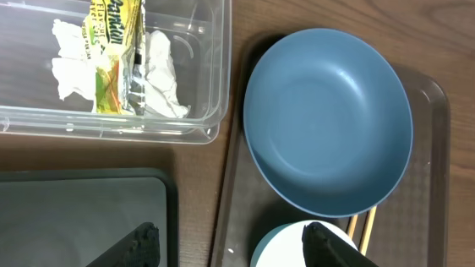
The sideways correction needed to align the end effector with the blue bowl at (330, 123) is 0.125 m right.
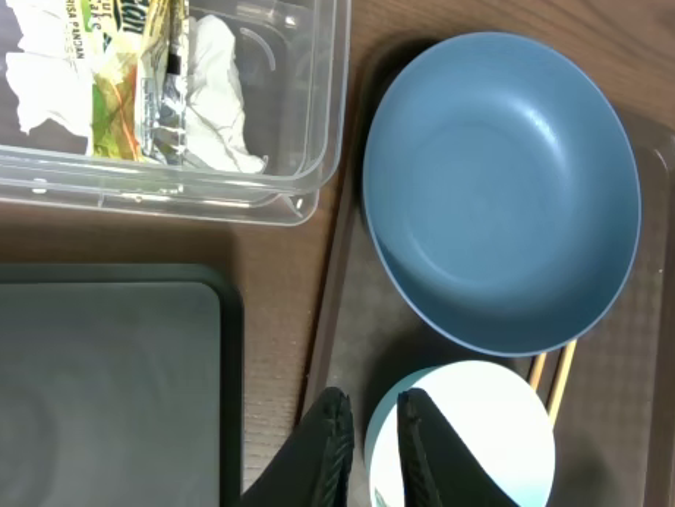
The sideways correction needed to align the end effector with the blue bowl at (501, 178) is 0.096 m right.
